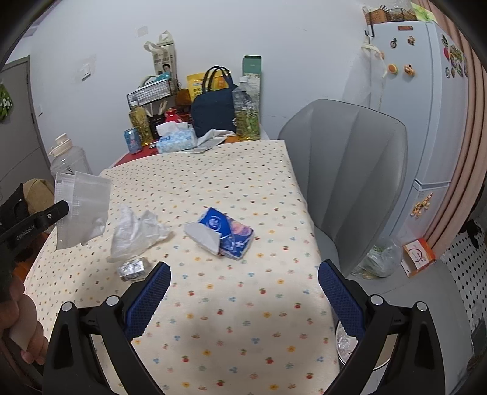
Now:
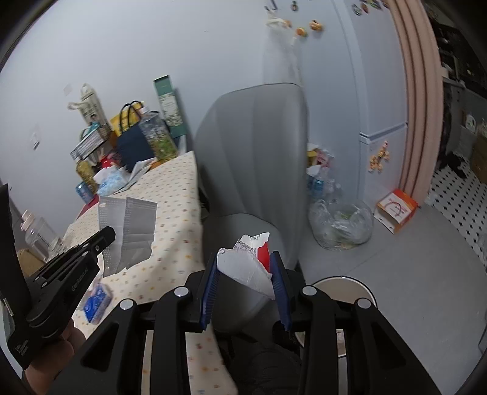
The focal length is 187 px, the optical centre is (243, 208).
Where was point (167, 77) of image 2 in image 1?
[260, 58]
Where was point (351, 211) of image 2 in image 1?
[384, 245]
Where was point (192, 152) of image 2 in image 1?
[283, 142]
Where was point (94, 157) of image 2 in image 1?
[153, 108]
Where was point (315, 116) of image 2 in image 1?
hidden
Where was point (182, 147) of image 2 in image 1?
[262, 132]
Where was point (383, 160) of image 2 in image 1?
[423, 209]
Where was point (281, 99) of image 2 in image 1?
[389, 131]
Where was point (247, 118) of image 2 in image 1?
[344, 131]
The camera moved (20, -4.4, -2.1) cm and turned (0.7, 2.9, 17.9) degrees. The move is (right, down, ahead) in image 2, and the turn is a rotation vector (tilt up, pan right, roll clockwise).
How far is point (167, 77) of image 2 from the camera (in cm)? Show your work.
Same point in image 1: (260, 58)
Lens distortion: too large to triangulate
Depth ≈ 72.0 cm
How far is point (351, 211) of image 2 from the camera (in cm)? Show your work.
Same point in image 1: (384, 245)
Lens distortion: too large to triangulate
Depth ≈ 84.6 cm
